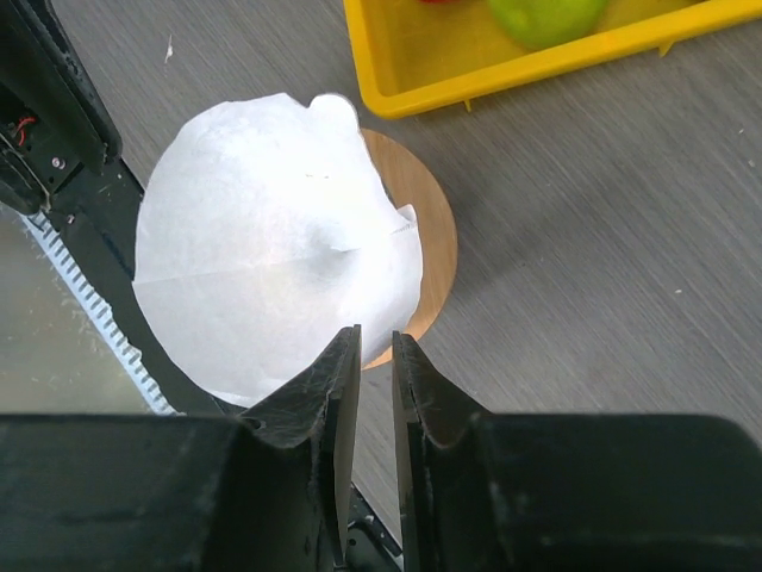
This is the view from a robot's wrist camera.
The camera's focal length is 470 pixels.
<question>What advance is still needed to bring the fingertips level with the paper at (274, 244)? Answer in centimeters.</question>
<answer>2.5 centimeters</answer>
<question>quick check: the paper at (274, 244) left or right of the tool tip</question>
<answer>left</answer>
